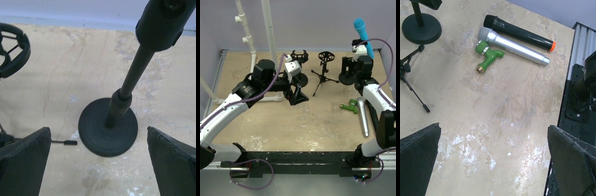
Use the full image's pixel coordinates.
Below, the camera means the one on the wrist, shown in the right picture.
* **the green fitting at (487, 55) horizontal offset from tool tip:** 3.7 cm to the left.
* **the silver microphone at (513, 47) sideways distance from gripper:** 4.0 cm to the right.
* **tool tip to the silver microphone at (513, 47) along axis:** 39.5 cm.
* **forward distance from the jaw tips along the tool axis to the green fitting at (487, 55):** 35.9 cm.
